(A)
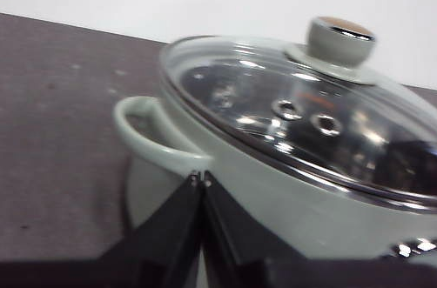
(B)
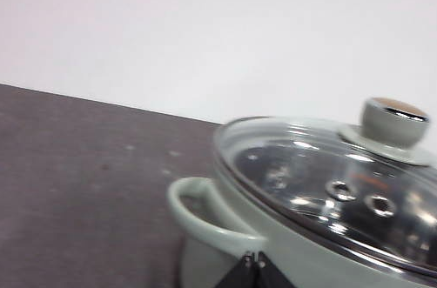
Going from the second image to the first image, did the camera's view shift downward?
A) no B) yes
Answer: B
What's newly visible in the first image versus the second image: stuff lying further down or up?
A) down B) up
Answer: A
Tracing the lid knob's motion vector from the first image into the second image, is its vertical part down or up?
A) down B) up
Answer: A
